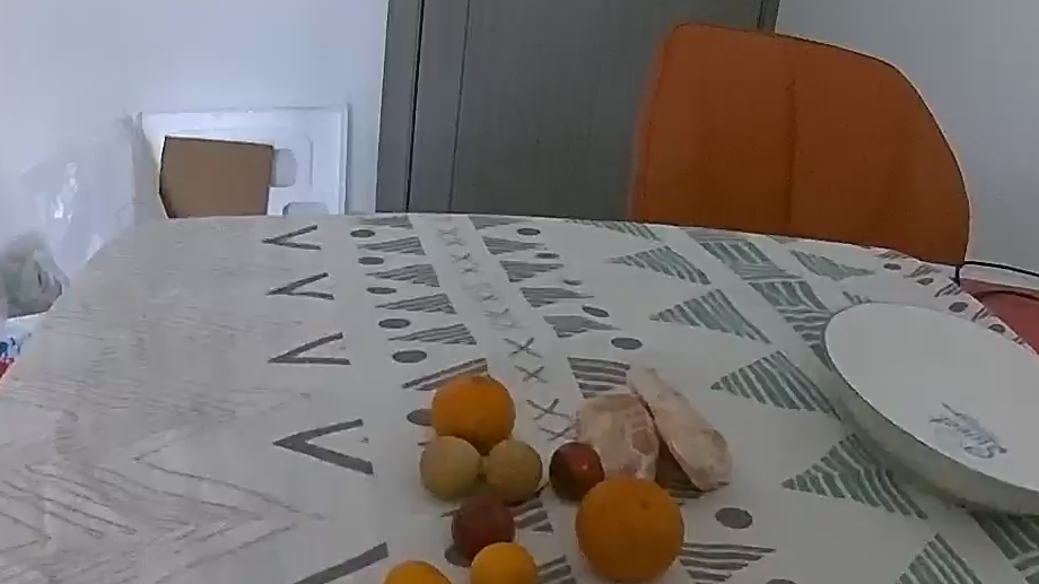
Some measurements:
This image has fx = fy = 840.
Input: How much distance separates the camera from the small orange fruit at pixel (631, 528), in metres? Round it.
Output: 0.31
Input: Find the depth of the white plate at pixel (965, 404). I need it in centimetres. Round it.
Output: 47
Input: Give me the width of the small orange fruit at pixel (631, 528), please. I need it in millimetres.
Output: 42
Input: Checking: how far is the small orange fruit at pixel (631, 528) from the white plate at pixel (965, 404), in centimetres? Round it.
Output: 30
